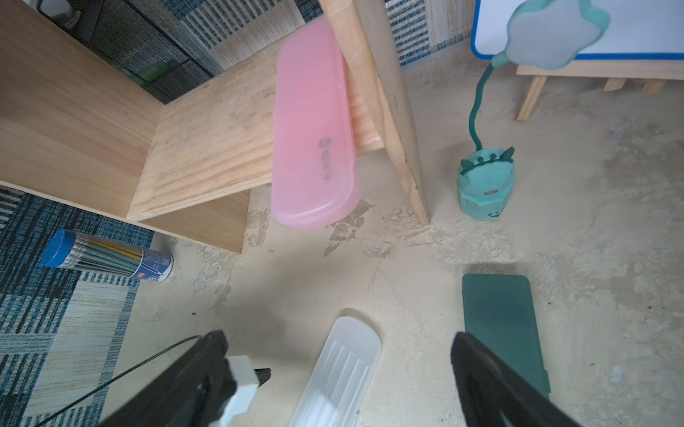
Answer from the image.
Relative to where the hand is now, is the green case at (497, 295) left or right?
Right for the green case.
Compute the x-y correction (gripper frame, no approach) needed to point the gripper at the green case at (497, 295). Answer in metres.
It's 0.187 metres to the right and 0.123 metres down in the gripper's frame.
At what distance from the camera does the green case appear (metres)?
Its depth is about 0.284 metres.
